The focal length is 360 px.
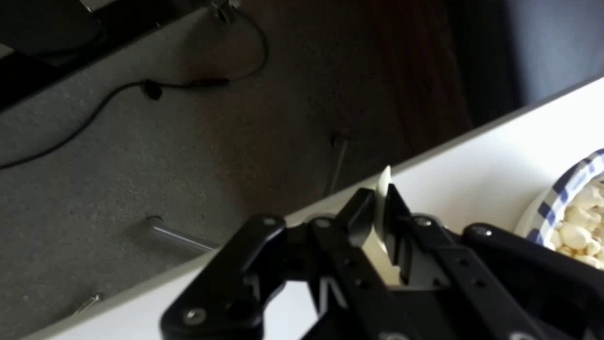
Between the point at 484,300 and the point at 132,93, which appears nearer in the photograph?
the point at 484,300

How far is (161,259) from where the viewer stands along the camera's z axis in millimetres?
871

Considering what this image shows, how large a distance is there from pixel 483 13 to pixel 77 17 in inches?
22.50

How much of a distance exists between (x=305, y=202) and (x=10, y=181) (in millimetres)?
657

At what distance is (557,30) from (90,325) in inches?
26.85

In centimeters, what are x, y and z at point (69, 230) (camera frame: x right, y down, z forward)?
(-51.8, 13.5, 79.8)

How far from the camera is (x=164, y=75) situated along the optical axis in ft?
2.663

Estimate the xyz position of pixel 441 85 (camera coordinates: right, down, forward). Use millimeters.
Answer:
(284, -172, 723)

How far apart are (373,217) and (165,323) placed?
0.269 feet

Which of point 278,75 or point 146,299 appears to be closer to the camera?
point 146,299

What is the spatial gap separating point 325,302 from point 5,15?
435 millimetres

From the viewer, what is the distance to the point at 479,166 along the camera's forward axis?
20.5 centimetres

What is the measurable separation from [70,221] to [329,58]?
725mm

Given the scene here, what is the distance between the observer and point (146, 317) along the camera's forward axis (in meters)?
0.155

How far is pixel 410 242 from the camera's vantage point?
4.81 inches

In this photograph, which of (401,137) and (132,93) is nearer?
(132,93)

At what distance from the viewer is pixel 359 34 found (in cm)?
94.2

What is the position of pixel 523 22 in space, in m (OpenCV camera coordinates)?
(0.326, -0.218, 0.523)

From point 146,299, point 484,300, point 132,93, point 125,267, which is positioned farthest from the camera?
point 125,267

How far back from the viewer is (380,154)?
999 millimetres

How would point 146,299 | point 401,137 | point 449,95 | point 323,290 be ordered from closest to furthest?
1. point 323,290
2. point 146,299
3. point 449,95
4. point 401,137

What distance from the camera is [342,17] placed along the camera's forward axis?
0.924m

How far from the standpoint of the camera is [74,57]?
57.7 centimetres
